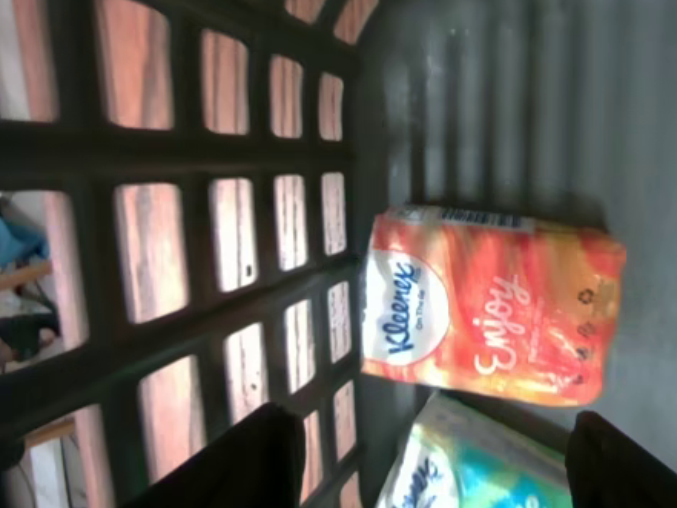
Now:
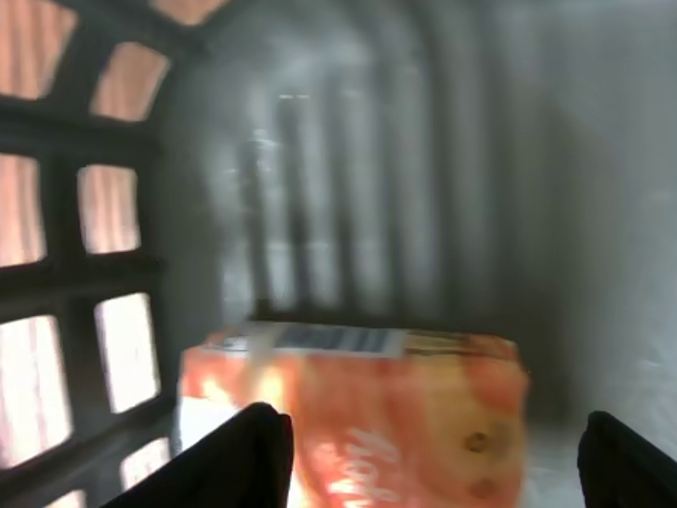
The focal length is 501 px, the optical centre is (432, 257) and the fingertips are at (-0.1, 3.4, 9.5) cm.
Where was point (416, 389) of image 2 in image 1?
[545, 254]
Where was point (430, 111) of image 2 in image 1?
[568, 50]
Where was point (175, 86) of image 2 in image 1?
[377, 19]
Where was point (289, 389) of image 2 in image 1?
[452, 248]
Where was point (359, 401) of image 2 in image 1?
[502, 260]
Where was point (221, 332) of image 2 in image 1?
[395, 208]
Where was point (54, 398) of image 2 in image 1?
[302, 236]
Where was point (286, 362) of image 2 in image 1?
[450, 230]
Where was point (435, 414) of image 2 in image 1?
[558, 273]
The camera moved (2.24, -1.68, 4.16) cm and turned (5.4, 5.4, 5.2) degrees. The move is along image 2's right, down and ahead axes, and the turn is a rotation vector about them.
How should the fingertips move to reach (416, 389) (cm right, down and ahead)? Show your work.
In image 1: (545, 254)
Lens distortion: small
Corrected for the turn = (545, 254) rotated by (-5.4, -5.4, -5.2) degrees = (498, 293)
Shift in y = 293 - 389 = -96 px
Pixels from centre = 293 - 257 = 36 px
Depth = (focal length × move down - pixels from centre × move ahead) / shift = (501 × (-1.68) - 36 × 4.16) / (-96) = (-841.68 - 149.76) / (-96) = -991.44 / (-96) = 10.3 cm
Right of the camera = (x - centre x) × depth / focal length = (416 - 432) × 10.3 / 501 = -0.3 cm
Down from the camera = (y - centre y) × depth / focal length = (389 - 257) × 10.3 / 501 = 2.7 cm
From the fingertips = (right, down, depth) - fingertips = (-0.3, 2.7, 10.3) - (-0.1, 3.4, 9.5) = (-0.2, -0.7, 0.8) cm
Between the fingers? maybe
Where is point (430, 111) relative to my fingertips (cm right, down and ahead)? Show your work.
In image 1: (568, 50)
Lens distortion: small
Corrected for the turn = (568, 50) rotated by (-5.4, -5.4, -5.2) degrees = (499, 98)
Shift in x = 499 - 430 = 69 px
Pixels from centre = 499 - 432 = 67 px
Depth = (focal length × move right - pixels from centre × move ahead) / shift = (501 × 2.24 - 67 × 4.16) / 69 = (1122.24 - 278.72) / 69 = 843.52 / 69 = 12.2 cm
Right of the camera = (x - centre x) × depth / focal length = (430 - 432) × 12.2 / 501 = 0.0 cm
Down from the camera = (y - centre y) × depth / focal length = (111 - 257) × 12.2 / 501 = -3.6 cm
From the fingertips = (right, down, depth) - fingertips = (0.0, -3.6, 12.2) - (-0.1, 3.4, 9.5) = (0.1, -7.0, 2.7) cm
Between the fingers? no
